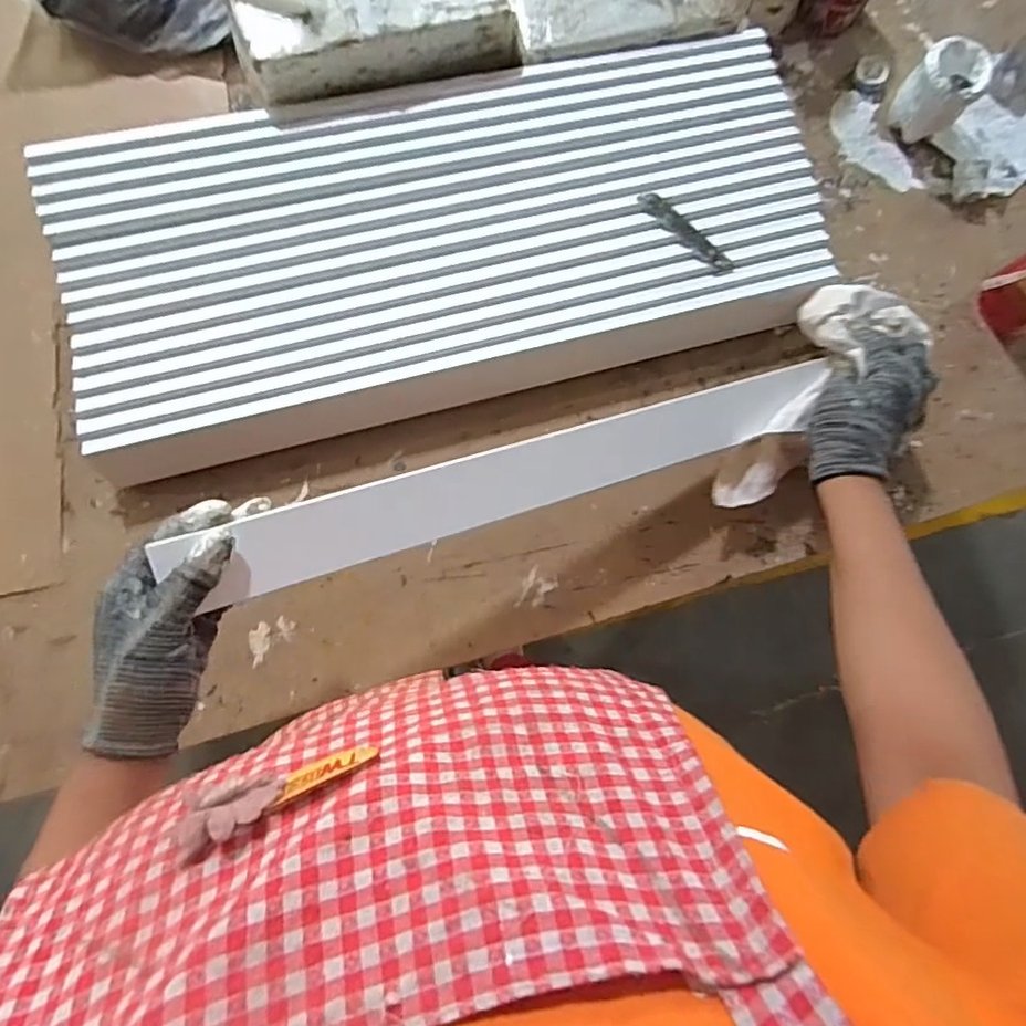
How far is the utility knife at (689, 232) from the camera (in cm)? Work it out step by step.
Edges: (641, 193), (729, 271)
Real size across the view: about 10.5 cm
Size in the image = sqrt((729 - 641)^2 + (271 - 193)^2) = 118 px
Focal length: about 660 px
Distance from the camera = focal length * real size / size in the image = 660 * 10.5 / 118 = 58.7 cm
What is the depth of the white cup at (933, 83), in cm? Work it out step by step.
Edges: (982, 45), (895, 132)
Real size across the view: about 11.9 cm
Size in the image = sqrt((982 - 895)^2 + (132 - 45)^2) = 123 px
Distance from the camera = focal length * real size / size in the image = 660 * 11.9 / 123 = 63.9 cm
